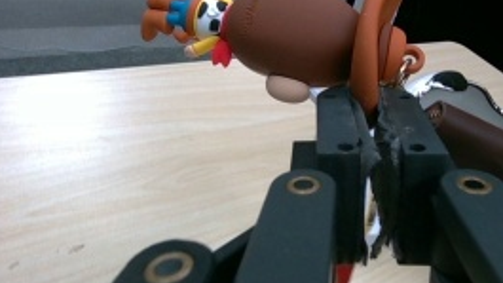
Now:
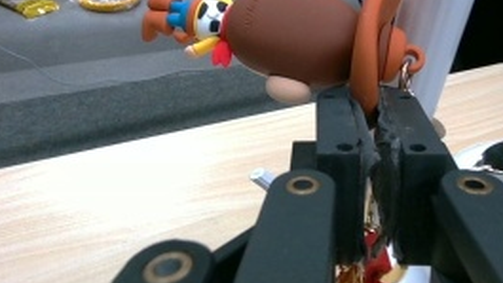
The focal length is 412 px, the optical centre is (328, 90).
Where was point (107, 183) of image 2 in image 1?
[85, 102]
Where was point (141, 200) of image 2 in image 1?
[120, 118]
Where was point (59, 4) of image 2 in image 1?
out of view
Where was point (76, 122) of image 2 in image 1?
hidden
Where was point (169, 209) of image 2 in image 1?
[147, 128]
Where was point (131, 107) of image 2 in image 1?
hidden
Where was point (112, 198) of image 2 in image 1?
[91, 115]
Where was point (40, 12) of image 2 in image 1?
out of view
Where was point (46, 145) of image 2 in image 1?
out of view
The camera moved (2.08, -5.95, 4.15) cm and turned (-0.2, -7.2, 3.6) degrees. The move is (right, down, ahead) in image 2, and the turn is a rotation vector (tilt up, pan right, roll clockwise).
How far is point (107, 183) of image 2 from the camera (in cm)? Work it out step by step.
In image 1: (85, 102)
Lens distortion: small
With the camera's turn undone = (85, 102) rotated by (0.2, 7.2, -3.6) degrees = (151, 113)
Shift in y = 113 - 183 = -70 px
Pixels from centre = 113 - 90 = 23 px
Depth = (focal length * move down - pixels from centre * move ahead) / shift = (412 * (-5.95) - 23 * 4.15) / (-70) = (-2451.4 - 95.45) / (-70) = -2546.85 / (-70) = 36.4 cm
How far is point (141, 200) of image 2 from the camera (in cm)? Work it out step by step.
In image 1: (120, 118)
Lens distortion: small
With the camera's turn undone = (120, 118) rotated by (0.2, 7.2, -3.6) degrees = (183, 126)
Shift in y = 126 - 200 = -74 px
Pixels from centre = 126 - 90 = 36 px
Depth = (focal length * move down - pixels from centre * move ahead) / shift = (412 * (-5.95) - 36 * 4.15) / (-74) = (-2451.4 - 149.4) / (-74) = -2600.8 / (-74) = 35.1 cm
